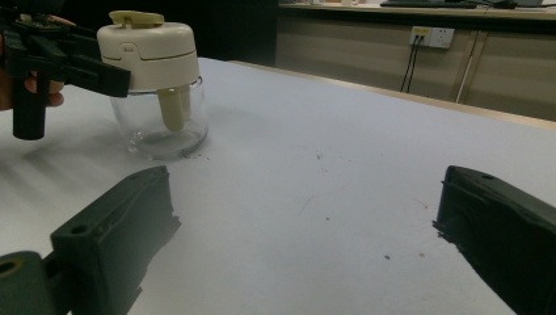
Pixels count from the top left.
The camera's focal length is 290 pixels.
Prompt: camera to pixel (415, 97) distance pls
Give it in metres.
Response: approx. 0.495 metres

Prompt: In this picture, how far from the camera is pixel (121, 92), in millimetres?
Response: approx. 225 millimetres

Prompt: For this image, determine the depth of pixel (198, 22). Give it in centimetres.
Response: approx. 100.9 centimetres

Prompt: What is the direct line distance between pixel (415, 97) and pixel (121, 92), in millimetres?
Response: approx. 457 millimetres

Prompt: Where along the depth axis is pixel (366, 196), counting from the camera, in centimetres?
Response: approx. 23.1 centimetres

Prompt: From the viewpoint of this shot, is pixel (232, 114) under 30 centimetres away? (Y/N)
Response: N

